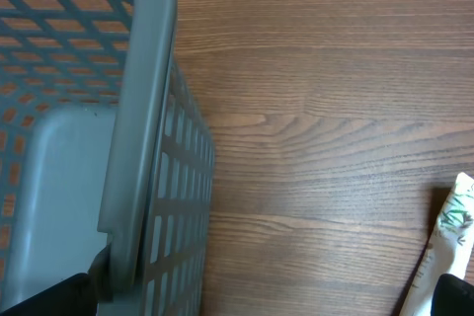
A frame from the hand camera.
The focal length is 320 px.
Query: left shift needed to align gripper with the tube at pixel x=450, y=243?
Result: no
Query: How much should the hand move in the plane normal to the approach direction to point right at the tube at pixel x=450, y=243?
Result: Shift 19.6cm right and 13.0cm down.
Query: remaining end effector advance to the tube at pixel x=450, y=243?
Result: 19.2cm along the approach axis.
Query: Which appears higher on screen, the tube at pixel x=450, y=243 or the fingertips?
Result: The tube at pixel x=450, y=243 is higher in the image.
